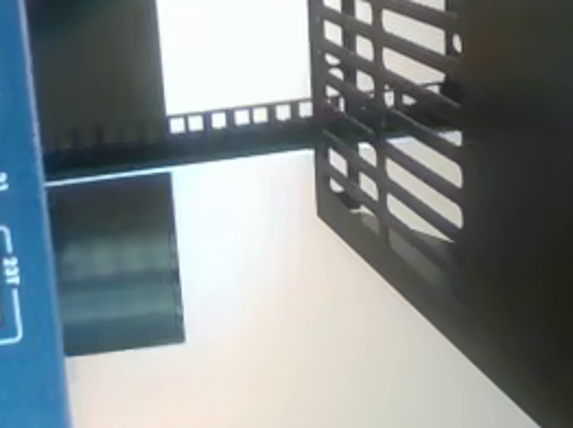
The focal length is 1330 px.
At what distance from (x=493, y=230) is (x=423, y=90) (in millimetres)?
74

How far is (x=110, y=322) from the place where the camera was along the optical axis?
3.164 m

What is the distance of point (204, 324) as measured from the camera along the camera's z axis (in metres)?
3.267

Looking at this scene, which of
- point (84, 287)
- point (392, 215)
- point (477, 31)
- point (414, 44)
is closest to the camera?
point (477, 31)

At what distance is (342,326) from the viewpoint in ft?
11.120

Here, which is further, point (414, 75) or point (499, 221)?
point (414, 75)

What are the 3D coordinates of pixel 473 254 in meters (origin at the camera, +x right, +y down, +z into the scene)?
(0.064, 0.014, 0.466)

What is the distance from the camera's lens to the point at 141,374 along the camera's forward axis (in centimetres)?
328.8

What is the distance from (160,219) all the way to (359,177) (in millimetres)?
2540

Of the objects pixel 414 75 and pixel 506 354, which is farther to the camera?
pixel 414 75

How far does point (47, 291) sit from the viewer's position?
0.678ft

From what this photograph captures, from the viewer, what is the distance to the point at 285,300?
129.87 inches

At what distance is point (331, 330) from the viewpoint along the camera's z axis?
3380 millimetres

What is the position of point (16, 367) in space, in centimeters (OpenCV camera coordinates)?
(-4.3, 2.4, 20.8)

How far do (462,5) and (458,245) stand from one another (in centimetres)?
8.5

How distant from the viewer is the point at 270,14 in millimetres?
2798

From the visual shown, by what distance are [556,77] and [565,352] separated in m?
0.081

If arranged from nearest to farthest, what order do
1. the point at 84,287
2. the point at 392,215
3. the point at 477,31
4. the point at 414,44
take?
the point at 477,31
the point at 414,44
the point at 392,215
the point at 84,287

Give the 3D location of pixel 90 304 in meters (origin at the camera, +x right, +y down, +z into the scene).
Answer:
(-0.464, 0.214, 3.142)

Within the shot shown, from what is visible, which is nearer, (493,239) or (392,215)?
(493,239)

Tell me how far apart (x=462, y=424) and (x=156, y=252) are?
3.589 feet

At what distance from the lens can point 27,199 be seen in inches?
7.95

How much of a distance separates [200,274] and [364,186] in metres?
2.621
